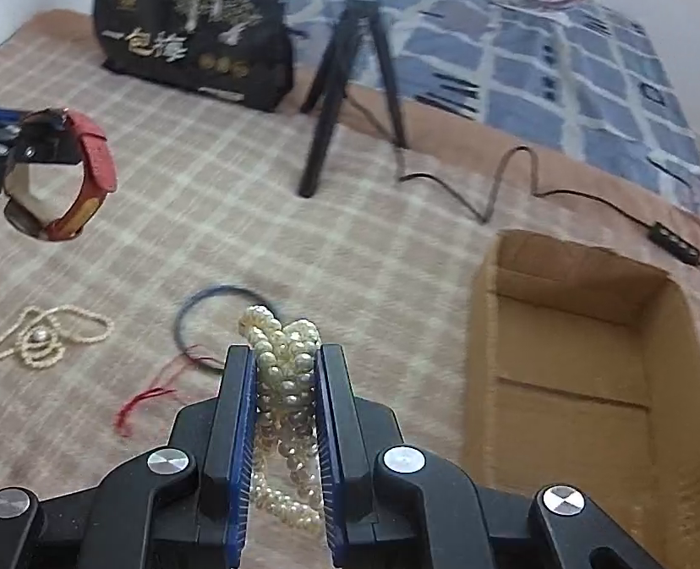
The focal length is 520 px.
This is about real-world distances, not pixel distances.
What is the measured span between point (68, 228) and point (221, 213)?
0.23 metres

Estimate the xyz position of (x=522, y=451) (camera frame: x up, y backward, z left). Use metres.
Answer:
(-0.109, -0.314, -0.113)

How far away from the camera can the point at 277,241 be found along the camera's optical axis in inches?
15.72

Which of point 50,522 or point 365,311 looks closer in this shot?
point 50,522

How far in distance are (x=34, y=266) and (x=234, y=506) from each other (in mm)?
345

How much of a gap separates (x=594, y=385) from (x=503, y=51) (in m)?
0.65

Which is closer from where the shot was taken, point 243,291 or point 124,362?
point 124,362

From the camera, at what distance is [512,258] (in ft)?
1.23

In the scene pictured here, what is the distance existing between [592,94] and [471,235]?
1.625 feet

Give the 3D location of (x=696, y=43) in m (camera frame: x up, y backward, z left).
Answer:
(0.689, -1.222, -1.104)

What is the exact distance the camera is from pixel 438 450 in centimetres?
30.9

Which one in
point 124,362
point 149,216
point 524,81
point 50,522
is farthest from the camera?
point 524,81

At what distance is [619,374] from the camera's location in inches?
14.23

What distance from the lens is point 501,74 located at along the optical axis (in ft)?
2.38

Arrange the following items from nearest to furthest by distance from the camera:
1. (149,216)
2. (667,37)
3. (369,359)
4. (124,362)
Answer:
(124,362), (369,359), (149,216), (667,37)

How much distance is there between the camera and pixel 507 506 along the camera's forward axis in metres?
0.07

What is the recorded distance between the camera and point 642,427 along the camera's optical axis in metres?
0.34

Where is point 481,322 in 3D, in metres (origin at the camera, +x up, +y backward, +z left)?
(-0.025, -0.323, -0.083)

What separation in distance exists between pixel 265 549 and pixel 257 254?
0.21m

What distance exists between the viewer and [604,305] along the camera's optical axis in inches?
15.31

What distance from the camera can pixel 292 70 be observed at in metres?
0.52

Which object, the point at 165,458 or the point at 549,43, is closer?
the point at 165,458

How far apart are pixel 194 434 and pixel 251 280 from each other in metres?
0.29
